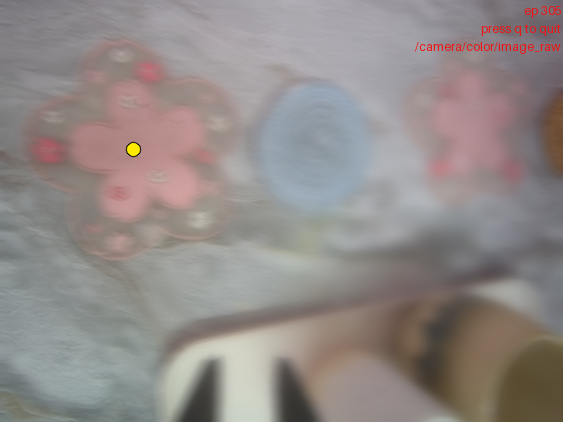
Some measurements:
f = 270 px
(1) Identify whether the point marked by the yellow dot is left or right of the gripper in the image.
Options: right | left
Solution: left
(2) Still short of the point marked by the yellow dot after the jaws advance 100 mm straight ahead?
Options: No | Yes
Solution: Yes
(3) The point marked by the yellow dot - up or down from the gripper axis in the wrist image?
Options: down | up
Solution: up
